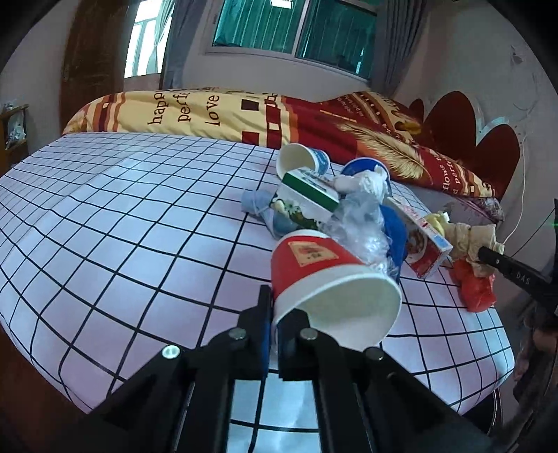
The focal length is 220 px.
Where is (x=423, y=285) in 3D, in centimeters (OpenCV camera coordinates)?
(17.9, 5.7, 20.3)

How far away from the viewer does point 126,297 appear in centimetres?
13.1

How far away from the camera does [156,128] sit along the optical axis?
1.540 feet

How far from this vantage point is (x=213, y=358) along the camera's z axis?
6.1 cm

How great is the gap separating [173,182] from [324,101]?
1716 millimetres

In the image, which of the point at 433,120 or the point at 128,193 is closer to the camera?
the point at 128,193

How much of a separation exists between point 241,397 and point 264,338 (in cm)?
6.3

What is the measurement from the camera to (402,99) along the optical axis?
56.08 inches

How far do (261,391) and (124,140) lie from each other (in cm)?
57.3

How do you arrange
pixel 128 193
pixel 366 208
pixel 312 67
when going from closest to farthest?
pixel 366 208
pixel 128 193
pixel 312 67

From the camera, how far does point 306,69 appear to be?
144.8cm

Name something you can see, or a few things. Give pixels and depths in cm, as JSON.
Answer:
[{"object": "white cup", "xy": [300, 160], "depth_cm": 31.4}, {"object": "red paper cup", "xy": [324, 275], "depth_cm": 9.2}, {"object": "green box", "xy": [310, 190], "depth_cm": 17.4}, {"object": "grid-patterned table", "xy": [122, 216], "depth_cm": 19.9}]

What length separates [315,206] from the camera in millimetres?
177

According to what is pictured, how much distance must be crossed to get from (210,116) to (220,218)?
398 millimetres

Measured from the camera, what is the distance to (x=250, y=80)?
4.995 ft

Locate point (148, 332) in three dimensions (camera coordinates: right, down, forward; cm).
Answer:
(-8.5, 6.5, 11.7)

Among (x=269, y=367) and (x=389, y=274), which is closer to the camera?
(x=269, y=367)

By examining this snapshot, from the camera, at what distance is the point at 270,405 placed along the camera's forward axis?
0.320 ft
